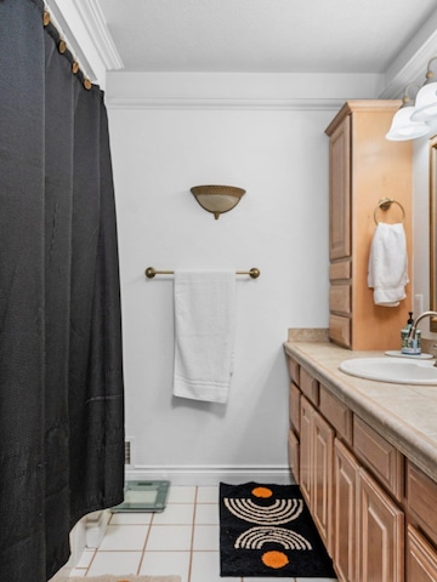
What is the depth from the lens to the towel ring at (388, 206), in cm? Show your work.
Opposite edges: (373, 212), (405, 212)
Actual size across the view ≈ 16.7 cm
Size in pixels = 405 − 373 = 32 px
Focal length ≈ 460 px
Distance = focal length × actual size / size in pixels = 460 × 16.7 / 32 = 240.1 cm
